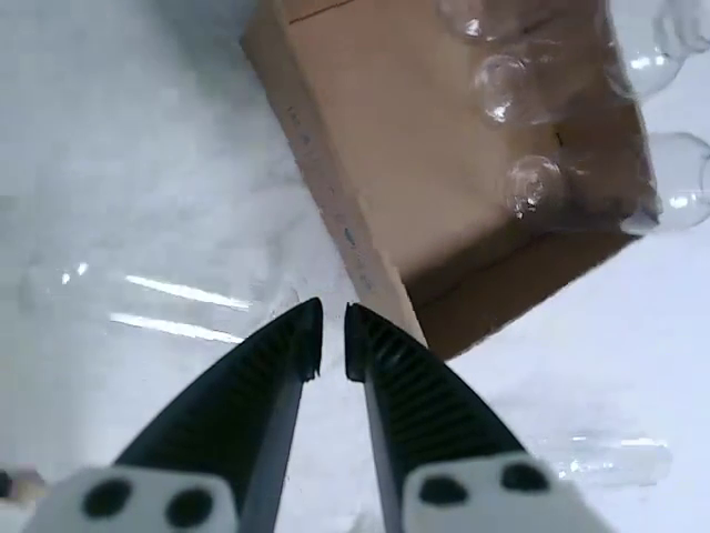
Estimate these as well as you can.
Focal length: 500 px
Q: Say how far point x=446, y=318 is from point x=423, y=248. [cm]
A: Looks like 4.0 centimeters.
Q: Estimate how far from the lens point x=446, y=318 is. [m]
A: I'd say 0.247 meters.
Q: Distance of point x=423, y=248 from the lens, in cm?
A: Its depth is about 26.2 centimeters.
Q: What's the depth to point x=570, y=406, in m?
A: Roughly 0.312 meters from the viewpoint.
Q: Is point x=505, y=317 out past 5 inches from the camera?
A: Yes
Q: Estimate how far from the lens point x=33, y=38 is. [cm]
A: The camera is 19.8 centimeters from point x=33, y=38.
